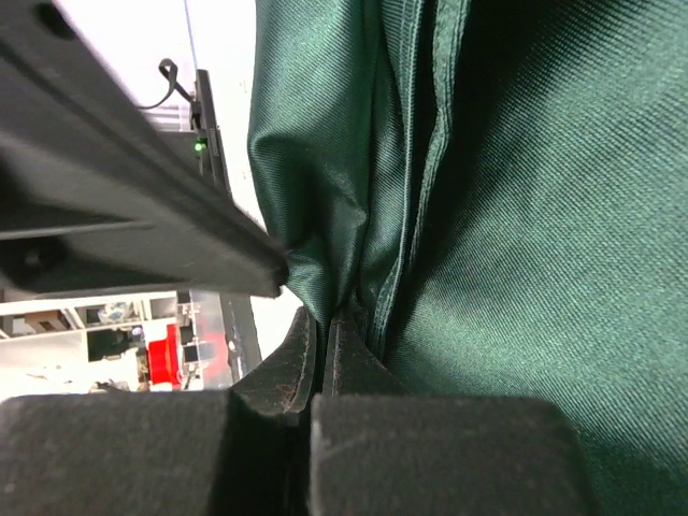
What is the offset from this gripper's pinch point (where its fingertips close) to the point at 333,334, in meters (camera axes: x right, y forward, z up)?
(0.003, -0.036, 0.000)

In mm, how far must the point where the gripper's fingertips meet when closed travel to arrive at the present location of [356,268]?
25

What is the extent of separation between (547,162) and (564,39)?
2.0 centimetres

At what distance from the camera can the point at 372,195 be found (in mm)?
121

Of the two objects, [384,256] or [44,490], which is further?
[384,256]

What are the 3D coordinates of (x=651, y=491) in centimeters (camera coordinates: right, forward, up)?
(4.7, 6.4, -3.6)

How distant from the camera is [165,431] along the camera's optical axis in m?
0.032

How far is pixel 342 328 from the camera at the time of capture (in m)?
0.118

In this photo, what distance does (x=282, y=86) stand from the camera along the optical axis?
0.113m

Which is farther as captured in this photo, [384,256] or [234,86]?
[234,86]

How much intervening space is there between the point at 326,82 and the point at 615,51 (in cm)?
6.4

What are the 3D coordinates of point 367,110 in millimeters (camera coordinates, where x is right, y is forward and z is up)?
(5, 111, 39)

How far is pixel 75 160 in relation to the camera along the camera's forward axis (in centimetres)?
9.3

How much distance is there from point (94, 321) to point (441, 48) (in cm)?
242.8

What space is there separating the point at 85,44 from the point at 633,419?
0.462 feet

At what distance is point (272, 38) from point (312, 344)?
0.268 ft

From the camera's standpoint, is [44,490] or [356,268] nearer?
[44,490]

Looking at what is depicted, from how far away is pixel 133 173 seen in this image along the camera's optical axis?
0.099 m

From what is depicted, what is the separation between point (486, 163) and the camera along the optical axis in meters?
0.086

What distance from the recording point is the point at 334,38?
10.1cm

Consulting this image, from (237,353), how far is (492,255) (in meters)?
0.341

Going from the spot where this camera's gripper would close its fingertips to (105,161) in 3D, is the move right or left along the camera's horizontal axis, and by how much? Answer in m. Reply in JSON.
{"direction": "left", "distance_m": 0.050}

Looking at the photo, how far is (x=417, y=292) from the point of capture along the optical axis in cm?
11.3

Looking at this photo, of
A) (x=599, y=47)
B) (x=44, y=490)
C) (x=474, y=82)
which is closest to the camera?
(x=44, y=490)

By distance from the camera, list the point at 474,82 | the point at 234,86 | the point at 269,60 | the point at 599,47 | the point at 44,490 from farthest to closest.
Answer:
the point at 234,86
the point at 269,60
the point at 474,82
the point at 599,47
the point at 44,490

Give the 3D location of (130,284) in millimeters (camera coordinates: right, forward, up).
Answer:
(-63, 123, -7)

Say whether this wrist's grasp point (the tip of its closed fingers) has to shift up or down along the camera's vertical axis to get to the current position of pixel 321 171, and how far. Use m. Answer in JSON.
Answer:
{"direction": "up", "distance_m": 0.045}
